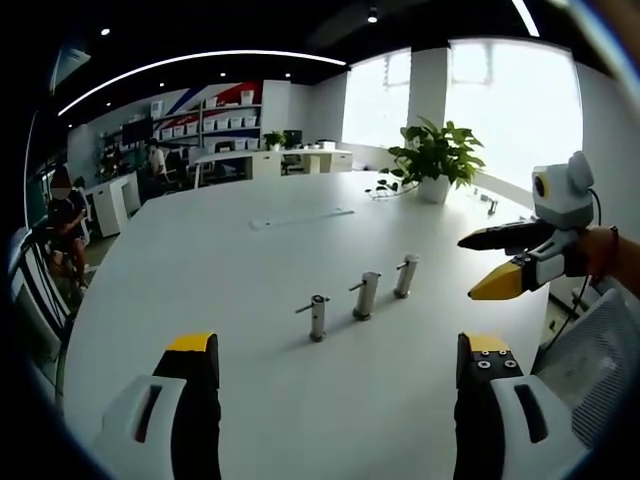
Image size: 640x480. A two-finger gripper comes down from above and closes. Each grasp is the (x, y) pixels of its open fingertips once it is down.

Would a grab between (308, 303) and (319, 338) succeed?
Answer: Yes

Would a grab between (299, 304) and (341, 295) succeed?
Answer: No

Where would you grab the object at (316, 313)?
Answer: [[278, 326], [345, 315]]

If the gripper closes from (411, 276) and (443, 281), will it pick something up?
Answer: No

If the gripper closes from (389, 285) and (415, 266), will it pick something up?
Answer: Yes

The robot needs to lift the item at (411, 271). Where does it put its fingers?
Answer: [[381, 271], [425, 278]]

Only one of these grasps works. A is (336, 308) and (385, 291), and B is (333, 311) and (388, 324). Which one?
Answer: A

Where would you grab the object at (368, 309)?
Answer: [[350, 283], [380, 310]]

